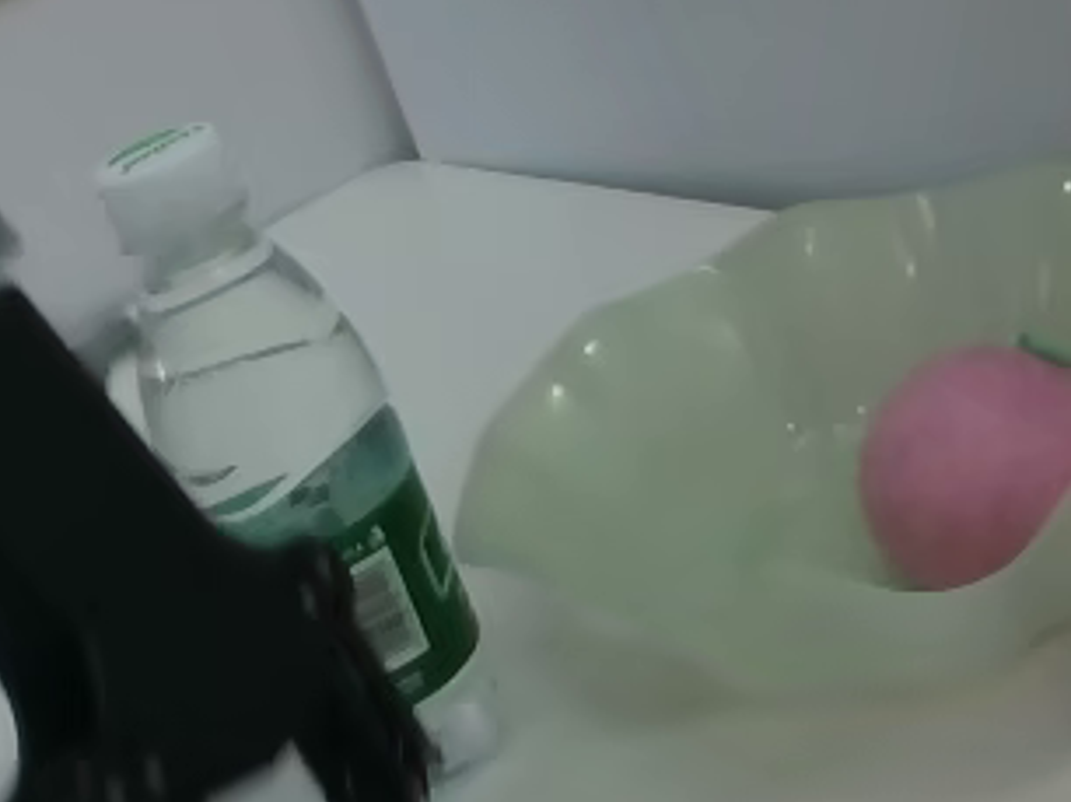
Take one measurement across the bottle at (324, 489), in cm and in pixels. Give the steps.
Physical size ≈ 18.0 cm
Opposite edges: (103, 172), (499, 741)
Size in pixels = √((499 − 103)² + (741 − 172)²) = 693 px
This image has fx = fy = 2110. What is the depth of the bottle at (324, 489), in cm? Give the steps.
Distance from the camera = focal length × physical size / size in pixels = 2110 × 18.0 / 693 = 54.8 cm
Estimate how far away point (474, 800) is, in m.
0.538
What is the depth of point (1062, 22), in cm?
63.4
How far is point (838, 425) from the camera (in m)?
0.614
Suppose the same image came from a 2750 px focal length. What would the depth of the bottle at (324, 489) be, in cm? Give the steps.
Distance from the camera = focal length × physical size / size in pixels = 2750 × 18.0 / 693 = 71.4 cm
